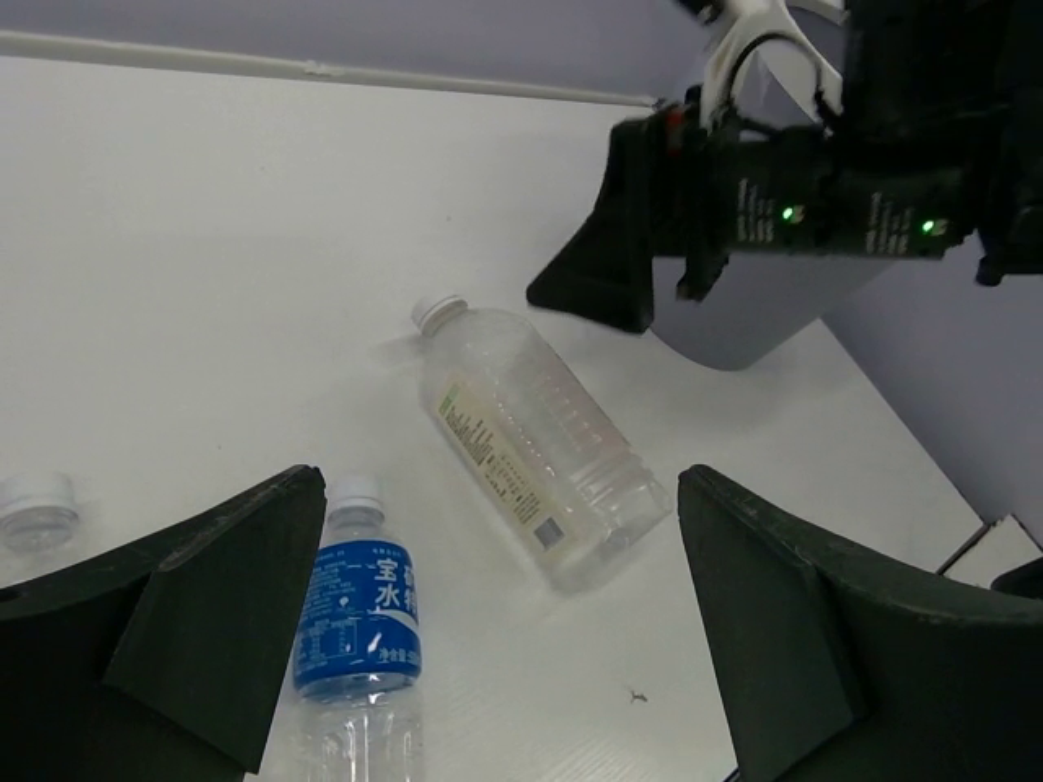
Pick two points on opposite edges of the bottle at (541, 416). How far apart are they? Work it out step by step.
True size ≈ 9.8 cm
Edges: (471, 471), (581, 386)
Apparent size = √((581 − 471)² + (471 − 386)²) = 139 px
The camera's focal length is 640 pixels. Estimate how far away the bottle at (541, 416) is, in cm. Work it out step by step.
Depth = focal length × true size ÷ apparent size = 640 × 9.8 ÷ 139 = 45.1 cm
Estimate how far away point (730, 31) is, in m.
0.281
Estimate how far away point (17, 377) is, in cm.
36.0
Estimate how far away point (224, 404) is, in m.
0.404
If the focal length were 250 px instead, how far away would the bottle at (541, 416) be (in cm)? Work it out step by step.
Depth = focal length × true size ÷ apparent size = 250 × 9.8 ÷ 139 = 17.6 cm
